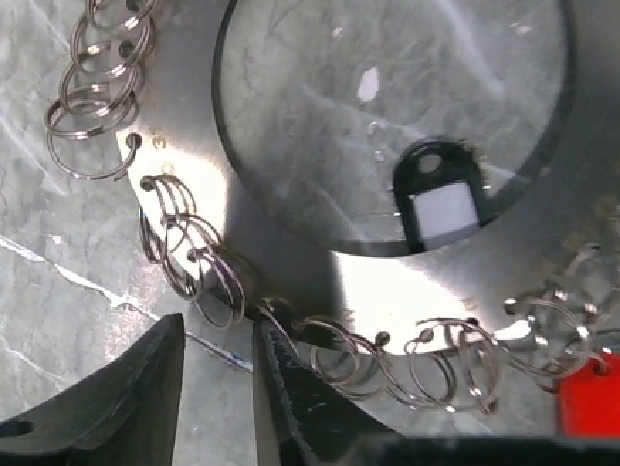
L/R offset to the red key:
104 millimeters to the right
